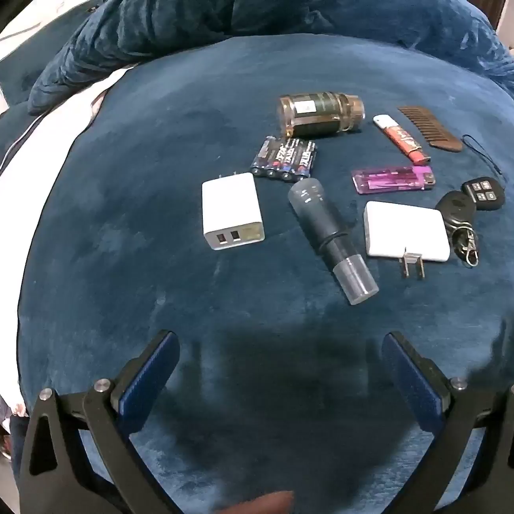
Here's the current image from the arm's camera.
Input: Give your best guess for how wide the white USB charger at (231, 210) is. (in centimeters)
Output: about 4.0 centimeters
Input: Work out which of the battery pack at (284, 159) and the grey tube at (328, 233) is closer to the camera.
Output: the grey tube
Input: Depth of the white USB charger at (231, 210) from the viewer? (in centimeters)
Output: about 15.9 centimeters
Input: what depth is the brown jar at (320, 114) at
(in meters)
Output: about 0.195 meters
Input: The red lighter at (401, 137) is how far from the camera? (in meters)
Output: about 0.204 meters
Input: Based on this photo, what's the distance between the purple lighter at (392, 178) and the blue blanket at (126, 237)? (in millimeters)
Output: about 234 millimeters
